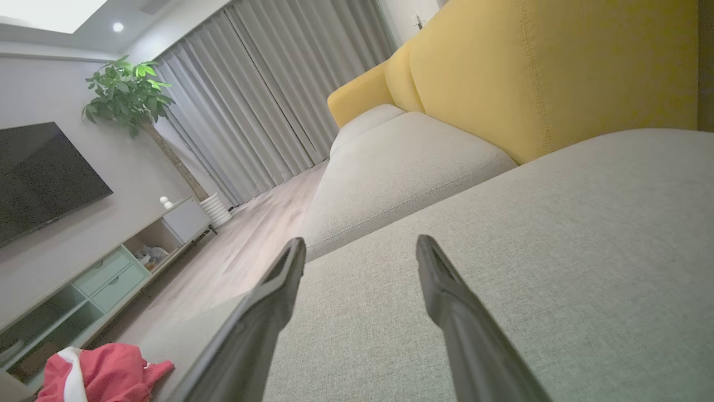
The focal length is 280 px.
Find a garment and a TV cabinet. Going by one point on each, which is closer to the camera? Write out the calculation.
Garment: pixel (100, 371), depth ≈ 32.9 cm
TV cabinet: pixel (112, 268), depth ≈ 186.8 cm
Compare the depths: 32.9 < 186.8
Answer: garment
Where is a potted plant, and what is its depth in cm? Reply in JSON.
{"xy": [128, 92], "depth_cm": 248.9}
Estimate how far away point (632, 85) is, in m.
0.440
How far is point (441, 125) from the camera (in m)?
0.923
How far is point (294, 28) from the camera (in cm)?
304.8
